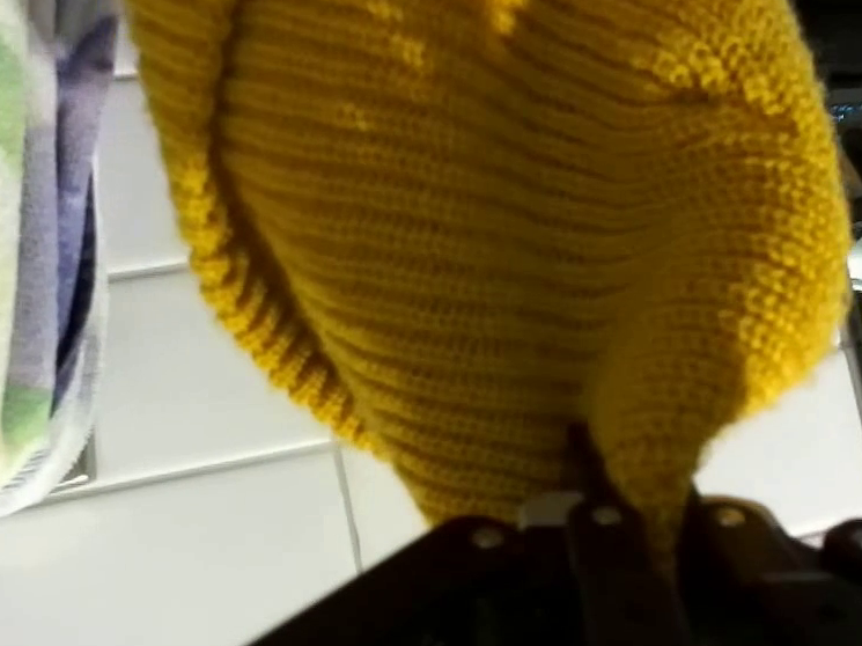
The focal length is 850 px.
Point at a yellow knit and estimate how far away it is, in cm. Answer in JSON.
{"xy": [510, 205], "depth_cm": 15.1}
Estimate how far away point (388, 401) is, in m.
0.157
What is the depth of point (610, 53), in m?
0.145
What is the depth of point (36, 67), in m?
0.234
